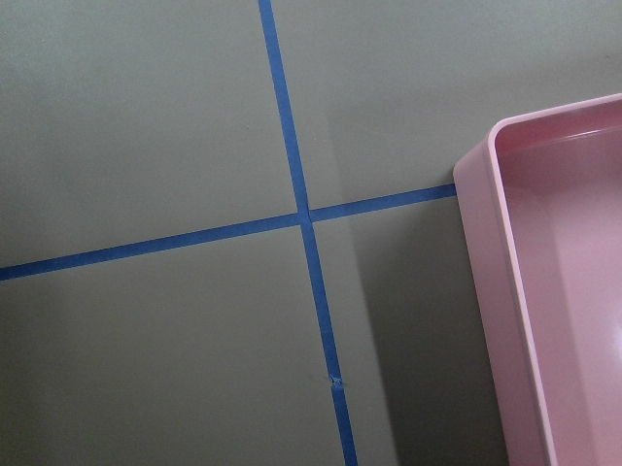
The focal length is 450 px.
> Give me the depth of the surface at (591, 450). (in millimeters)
About 357 millimeters
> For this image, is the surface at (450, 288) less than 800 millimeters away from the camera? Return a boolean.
True
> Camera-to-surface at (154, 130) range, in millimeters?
About 363 millimeters
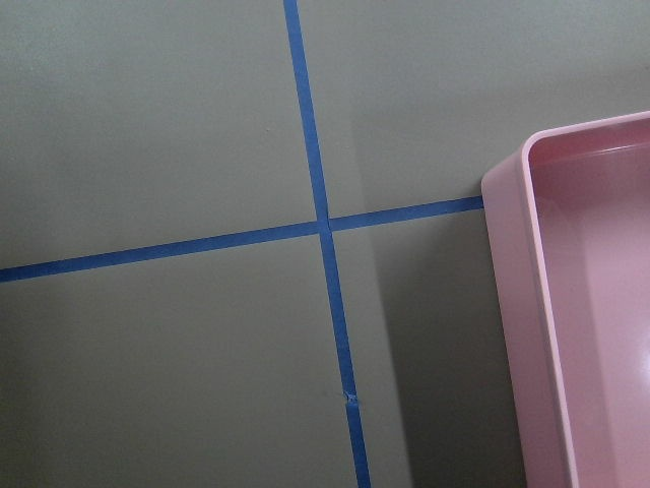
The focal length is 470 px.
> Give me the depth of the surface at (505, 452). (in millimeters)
About 365 millimeters
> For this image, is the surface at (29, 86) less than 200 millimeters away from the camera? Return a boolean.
False
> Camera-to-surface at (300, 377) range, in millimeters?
About 365 millimeters
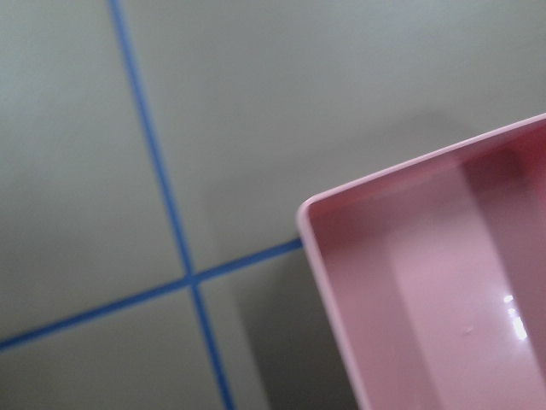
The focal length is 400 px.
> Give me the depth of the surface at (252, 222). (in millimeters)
About 392 millimeters
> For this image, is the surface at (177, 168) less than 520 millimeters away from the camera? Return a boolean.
True
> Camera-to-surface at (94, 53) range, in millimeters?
About 405 millimeters
